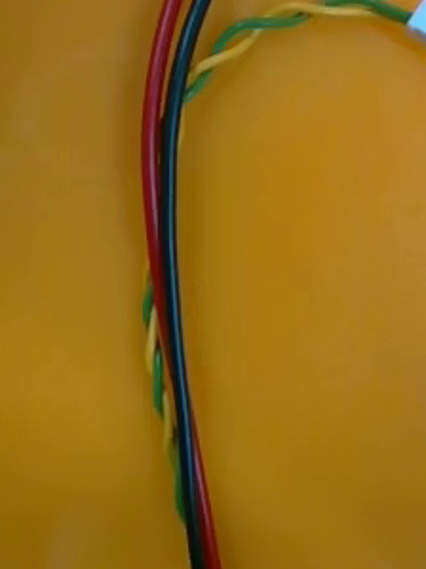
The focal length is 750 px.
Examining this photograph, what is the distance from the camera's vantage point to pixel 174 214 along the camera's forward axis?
89 millimetres

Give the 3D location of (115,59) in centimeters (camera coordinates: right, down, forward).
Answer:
(-1.1, -2.6, 8.8)

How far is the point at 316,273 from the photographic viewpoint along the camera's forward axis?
9.2cm

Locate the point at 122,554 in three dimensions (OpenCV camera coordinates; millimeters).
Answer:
(-12, 36, 98)

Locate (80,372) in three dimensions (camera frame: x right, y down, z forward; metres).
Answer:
(-0.016, 0.011, 0.094)

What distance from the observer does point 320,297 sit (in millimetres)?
92

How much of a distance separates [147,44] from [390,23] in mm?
28

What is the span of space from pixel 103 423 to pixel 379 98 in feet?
0.171

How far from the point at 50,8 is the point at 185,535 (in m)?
0.067

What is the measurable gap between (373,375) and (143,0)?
5.2cm

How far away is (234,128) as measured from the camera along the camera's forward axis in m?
0.089

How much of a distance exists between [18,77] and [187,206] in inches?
0.96

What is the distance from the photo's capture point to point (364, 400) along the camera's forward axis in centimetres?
9.4

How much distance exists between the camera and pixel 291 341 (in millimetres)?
93

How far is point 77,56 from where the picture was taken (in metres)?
0.088

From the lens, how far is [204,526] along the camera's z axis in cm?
9.5

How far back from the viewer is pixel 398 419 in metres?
0.095

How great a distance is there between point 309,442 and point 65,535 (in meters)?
0.034
